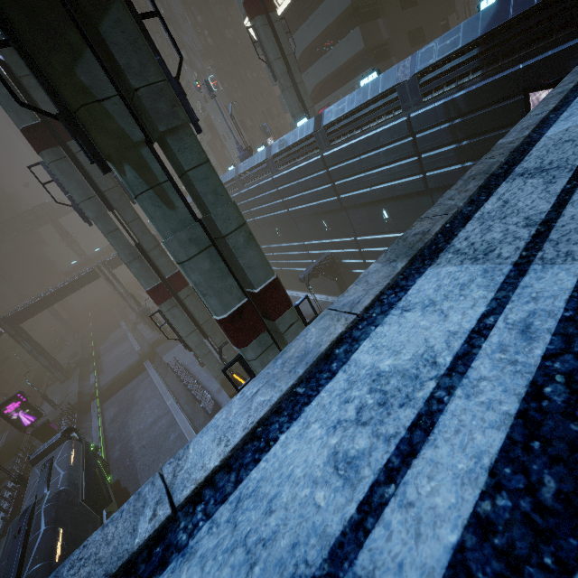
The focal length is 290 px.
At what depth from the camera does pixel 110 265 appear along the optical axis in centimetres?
4456

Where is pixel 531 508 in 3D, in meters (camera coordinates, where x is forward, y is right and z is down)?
(0.71, 0.59, 0.54)

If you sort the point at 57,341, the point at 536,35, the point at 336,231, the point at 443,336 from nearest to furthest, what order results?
the point at 443,336
the point at 536,35
the point at 336,231
the point at 57,341

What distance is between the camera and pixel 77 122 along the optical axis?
5.92 meters

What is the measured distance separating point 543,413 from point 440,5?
42848mm

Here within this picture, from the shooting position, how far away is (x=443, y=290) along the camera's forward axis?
1547 mm

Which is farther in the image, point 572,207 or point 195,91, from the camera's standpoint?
point 195,91

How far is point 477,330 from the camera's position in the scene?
4.03ft

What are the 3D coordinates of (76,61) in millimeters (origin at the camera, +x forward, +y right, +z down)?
(5602, -4122, -4402)

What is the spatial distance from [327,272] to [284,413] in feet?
73.6

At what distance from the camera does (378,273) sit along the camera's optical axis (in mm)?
1974

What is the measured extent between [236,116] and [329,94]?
860 inches

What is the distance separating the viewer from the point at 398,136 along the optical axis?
46.8 feet

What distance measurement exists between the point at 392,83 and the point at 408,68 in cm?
83

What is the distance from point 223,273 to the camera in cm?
765

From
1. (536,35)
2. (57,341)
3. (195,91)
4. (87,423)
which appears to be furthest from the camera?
(57,341)

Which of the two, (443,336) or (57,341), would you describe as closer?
(443,336)

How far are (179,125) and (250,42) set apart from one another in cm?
5564

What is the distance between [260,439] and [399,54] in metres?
34.6

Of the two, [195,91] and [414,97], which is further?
[195,91]

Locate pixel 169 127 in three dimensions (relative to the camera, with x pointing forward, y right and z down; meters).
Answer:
(6.64, -2.75, -3.70)

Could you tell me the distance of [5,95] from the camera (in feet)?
41.4

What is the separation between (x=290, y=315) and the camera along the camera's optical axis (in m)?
9.02
